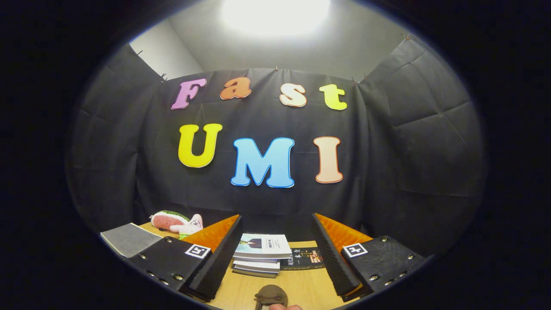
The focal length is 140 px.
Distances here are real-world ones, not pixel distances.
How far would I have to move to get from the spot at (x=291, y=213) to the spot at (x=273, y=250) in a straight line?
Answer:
That's roughly 35.5 cm.
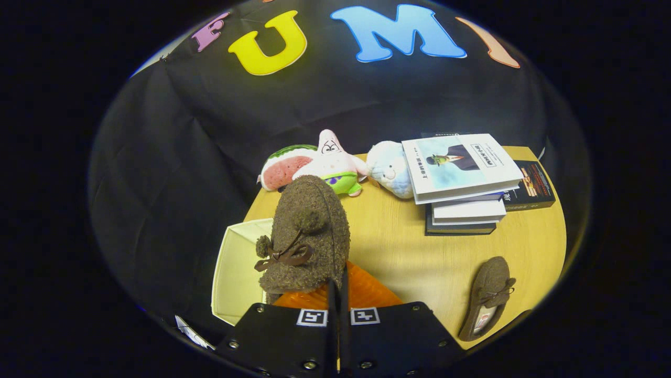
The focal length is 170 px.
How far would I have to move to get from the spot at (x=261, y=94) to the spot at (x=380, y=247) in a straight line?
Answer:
That's roughly 70.7 cm.
